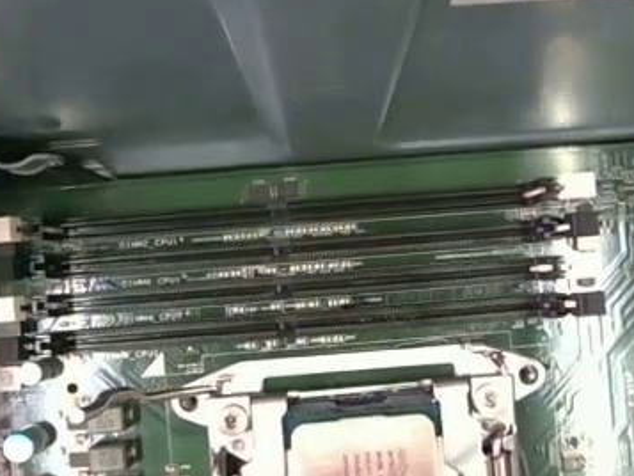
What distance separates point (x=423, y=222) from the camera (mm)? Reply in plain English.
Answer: Point (x=423, y=222) is at a depth of 194mm.
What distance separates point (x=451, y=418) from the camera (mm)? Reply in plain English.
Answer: Point (x=451, y=418) is at a depth of 185mm.
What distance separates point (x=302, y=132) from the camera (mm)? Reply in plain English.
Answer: Point (x=302, y=132) is at a depth of 166mm.
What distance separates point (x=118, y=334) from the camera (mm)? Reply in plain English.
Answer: Point (x=118, y=334) is at a depth of 194mm.
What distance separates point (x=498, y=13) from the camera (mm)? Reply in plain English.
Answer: Point (x=498, y=13) is at a depth of 101mm.
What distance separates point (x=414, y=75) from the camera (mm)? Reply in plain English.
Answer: Point (x=414, y=75) is at a depth of 128mm.
